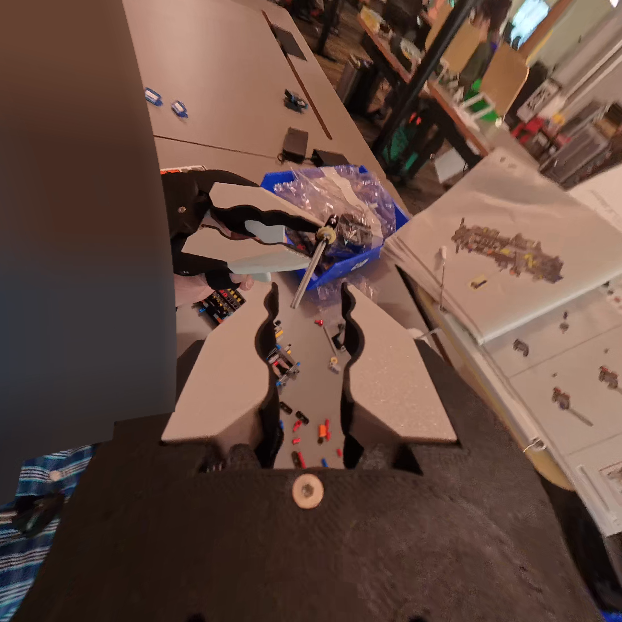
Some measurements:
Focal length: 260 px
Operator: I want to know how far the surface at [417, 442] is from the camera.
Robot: I'd estimate 6.2 cm.
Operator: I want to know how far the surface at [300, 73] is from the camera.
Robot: I'd estimate 100.4 cm.
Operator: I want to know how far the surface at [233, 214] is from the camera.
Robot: I'd estimate 21.1 cm.
